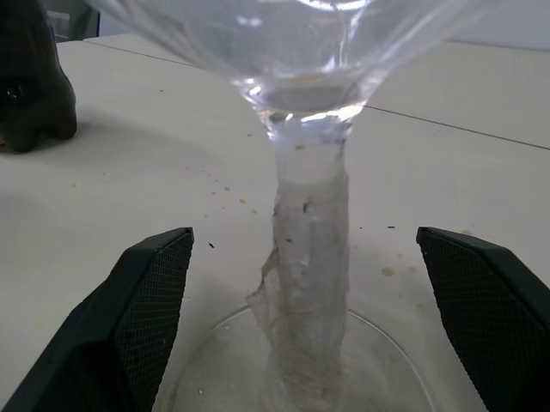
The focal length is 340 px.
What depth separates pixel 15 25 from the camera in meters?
0.18

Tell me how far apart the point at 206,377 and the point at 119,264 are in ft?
0.15

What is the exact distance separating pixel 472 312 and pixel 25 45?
0.24 metres

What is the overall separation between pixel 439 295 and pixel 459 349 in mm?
14

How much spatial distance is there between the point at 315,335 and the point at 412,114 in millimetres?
210

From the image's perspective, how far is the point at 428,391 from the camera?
0.309 ft

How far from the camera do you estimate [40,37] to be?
0.19 metres

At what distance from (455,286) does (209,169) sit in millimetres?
145

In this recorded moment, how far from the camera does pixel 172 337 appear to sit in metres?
0.08

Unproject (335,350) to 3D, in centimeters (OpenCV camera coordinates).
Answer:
(1.9, 4.3, 9.9)

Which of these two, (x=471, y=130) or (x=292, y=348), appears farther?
(x=471, y=130)

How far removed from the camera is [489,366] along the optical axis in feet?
0.23

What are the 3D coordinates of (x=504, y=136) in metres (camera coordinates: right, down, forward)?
(0.159, -0.045, 0.228)

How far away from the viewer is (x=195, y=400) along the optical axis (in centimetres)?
9.3

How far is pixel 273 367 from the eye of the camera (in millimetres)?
97

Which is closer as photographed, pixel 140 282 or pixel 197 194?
pixel 140 282

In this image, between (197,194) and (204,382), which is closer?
(204,382)

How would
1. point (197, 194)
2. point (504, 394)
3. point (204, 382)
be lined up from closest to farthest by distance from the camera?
point (504, 394), point (204, 382), point (197, 194)

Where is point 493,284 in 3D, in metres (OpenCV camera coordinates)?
(0.046, 0.017, 0.069)

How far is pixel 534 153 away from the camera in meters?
0.21

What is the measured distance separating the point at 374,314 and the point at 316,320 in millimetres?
20

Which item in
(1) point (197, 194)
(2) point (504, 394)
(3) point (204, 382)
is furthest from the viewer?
(1) point (197, 194)

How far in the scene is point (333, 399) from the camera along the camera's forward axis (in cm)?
9.1
